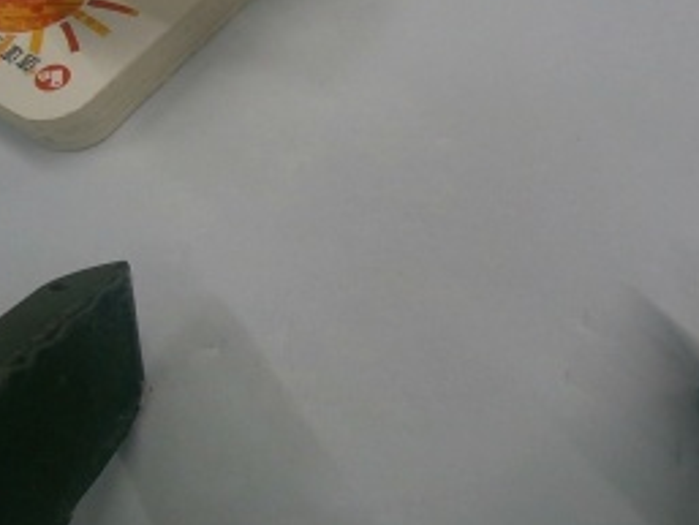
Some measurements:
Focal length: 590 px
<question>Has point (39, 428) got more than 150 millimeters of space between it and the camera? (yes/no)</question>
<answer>no</answer>
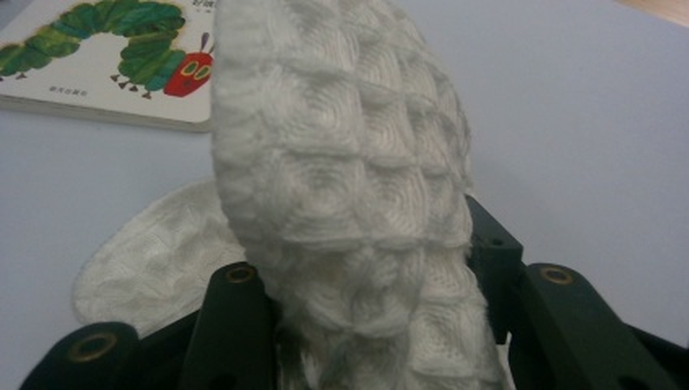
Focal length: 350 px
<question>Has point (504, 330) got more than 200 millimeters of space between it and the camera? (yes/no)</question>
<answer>no</answer>
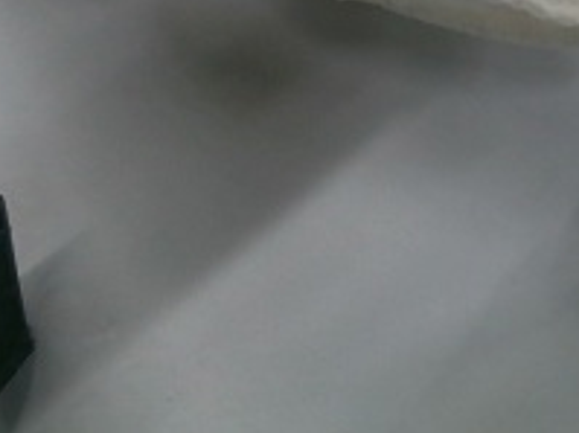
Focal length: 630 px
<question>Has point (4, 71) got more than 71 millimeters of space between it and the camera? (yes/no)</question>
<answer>yes</answer>
